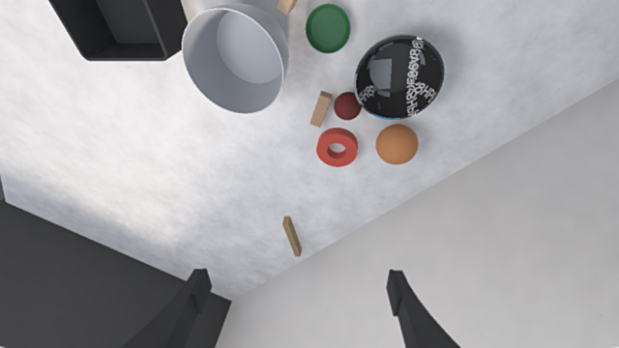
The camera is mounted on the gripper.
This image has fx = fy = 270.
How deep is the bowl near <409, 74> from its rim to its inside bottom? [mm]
41

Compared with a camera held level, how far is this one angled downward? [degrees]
47

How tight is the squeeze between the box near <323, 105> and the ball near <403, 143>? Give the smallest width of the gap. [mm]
85

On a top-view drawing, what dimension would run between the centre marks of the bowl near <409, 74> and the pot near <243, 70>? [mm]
193

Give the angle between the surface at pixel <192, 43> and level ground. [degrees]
85

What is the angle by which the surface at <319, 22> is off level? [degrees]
0

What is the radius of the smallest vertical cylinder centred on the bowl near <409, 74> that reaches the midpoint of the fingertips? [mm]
70

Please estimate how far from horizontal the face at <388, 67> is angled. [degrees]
0

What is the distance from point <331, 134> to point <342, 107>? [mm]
63

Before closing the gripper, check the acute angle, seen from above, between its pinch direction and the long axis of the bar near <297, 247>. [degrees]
81

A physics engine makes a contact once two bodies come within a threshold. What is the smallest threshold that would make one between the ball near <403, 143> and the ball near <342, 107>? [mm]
43

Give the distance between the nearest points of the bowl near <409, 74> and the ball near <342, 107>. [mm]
10

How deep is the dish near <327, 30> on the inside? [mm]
7

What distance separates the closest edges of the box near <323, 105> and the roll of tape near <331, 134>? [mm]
16

